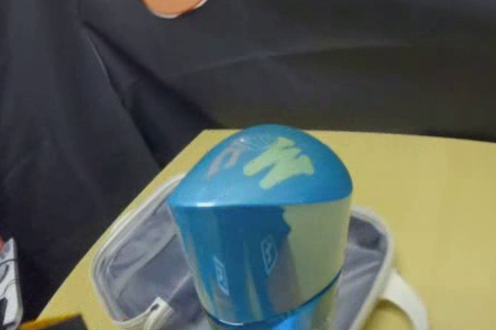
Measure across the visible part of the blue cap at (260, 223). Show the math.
Real size ≈ 3.6 cm
Endpoints: (185, 249), (350, 194)
Size in the image = √((350 - 185)² + (249 - 194)²) = 174 px
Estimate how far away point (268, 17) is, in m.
0.58
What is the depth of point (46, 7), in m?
0.63
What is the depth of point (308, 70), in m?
0.64
